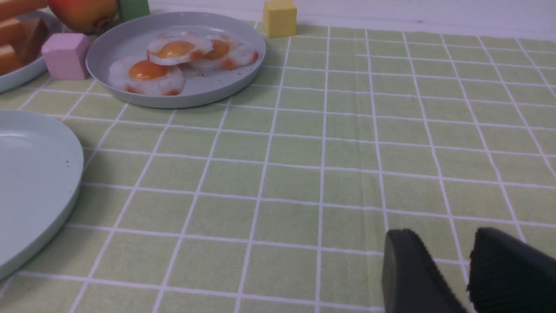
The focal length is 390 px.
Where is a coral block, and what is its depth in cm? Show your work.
Pixel: (66, 46)
Opposite edges: (65, 33), (65, 80)
Size in pixels = 80 − 33 = 47 px
True size ≈ 4.7 cm
Depth = focal length × true size ÷ size in pixels = 390 × 4.7 ÷ 47 = 39.0 cm
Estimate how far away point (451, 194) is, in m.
0.306
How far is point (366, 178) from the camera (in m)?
0.317
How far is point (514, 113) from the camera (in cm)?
38.5
